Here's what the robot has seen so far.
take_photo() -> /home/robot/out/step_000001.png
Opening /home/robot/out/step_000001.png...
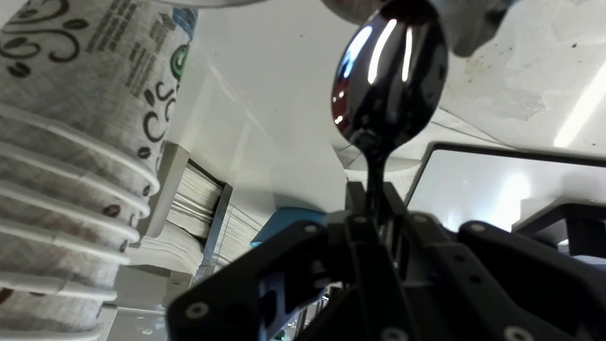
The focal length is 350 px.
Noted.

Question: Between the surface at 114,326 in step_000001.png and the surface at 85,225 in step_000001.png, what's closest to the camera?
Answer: the surface at 85,225 in step_000001.png

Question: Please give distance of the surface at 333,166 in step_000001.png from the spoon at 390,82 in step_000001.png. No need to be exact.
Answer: around 0.25 meters

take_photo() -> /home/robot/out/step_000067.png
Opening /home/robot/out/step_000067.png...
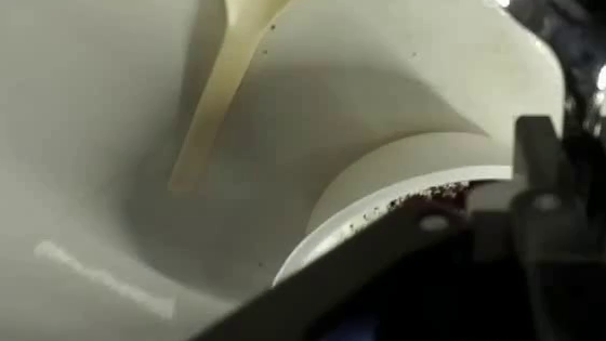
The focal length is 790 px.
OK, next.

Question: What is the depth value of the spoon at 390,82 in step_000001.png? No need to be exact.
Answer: around 0.14 meters

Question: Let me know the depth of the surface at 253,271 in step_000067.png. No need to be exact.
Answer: around 0.41 meters

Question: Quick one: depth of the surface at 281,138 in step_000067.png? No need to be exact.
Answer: around 0.35 meters

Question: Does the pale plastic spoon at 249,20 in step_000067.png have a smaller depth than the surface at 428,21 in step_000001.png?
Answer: no

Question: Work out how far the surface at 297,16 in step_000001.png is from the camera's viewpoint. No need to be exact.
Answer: around 0.20 meters

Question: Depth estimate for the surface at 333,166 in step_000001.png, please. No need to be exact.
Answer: around 0.38 meters

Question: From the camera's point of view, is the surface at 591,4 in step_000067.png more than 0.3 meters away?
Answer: no

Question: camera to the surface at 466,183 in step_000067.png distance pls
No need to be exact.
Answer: around 0.32 meters

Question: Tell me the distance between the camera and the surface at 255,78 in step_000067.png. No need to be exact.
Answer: around 0.32 meters

